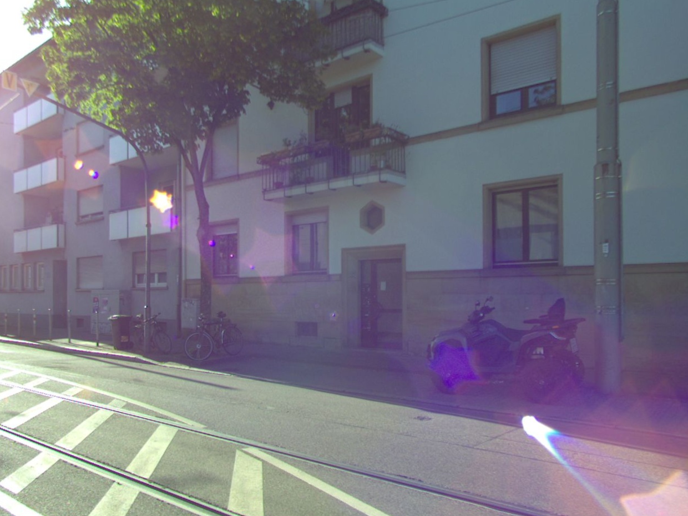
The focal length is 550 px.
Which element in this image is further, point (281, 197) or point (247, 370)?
point (281, 197)

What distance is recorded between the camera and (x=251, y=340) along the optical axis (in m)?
16.1

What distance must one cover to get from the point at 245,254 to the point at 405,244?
17.9 ft

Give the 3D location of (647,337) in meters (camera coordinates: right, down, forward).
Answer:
(5.33, 1.37, 10.29)

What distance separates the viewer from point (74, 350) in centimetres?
1565

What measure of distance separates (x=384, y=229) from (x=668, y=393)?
6754 millimetres

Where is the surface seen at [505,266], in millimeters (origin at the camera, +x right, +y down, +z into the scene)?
(3376, 183, 12094)

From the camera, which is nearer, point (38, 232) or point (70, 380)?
point (70, 380)

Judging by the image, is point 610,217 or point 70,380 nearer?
point 70,380

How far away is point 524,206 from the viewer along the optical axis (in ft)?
39.1

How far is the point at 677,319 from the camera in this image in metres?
10.0

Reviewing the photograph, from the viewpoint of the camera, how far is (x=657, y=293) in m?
10.2

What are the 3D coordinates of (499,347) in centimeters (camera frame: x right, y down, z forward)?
(240, 136, 889)

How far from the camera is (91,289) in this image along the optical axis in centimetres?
2196

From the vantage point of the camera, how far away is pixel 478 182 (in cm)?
1228

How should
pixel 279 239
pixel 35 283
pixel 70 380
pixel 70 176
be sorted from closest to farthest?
pixel 70 380 < pixel 279 239 < pixel 70 176 < pixel 35 283

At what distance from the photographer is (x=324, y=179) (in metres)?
14.7

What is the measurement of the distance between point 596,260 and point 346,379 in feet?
15.7

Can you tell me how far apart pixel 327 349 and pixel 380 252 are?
288cm

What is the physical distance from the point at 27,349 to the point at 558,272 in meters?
15.8

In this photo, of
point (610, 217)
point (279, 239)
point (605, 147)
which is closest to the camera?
point (605, 147)

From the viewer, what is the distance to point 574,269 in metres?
11.0

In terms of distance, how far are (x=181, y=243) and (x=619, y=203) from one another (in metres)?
13.5
